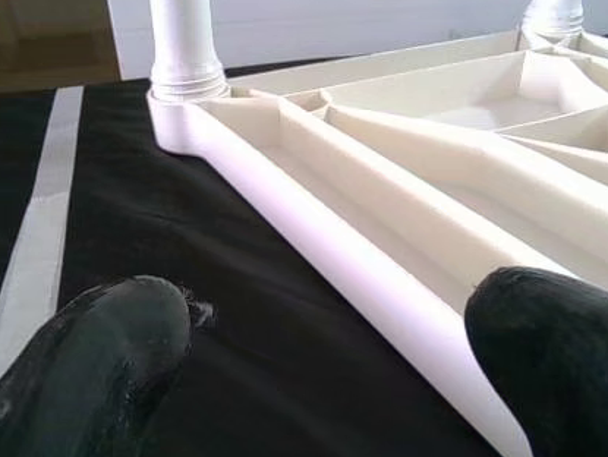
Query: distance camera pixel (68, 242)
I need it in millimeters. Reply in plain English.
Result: The range from the camera to pixel (68, 242) is 315 mm.
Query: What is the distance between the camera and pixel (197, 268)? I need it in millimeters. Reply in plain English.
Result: Looking through the camera, pixel (197, 268) is about 292 mm away.
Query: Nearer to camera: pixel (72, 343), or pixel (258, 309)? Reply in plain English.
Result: Depth-wise, of pixel (72, 343) and pixel (258, 309), the nearer is pixel (72, 343).
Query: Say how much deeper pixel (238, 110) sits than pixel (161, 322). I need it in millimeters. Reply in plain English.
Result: The depth of pixel (238, 110) exceeds that of pixel (161, 322) by 303 mm.
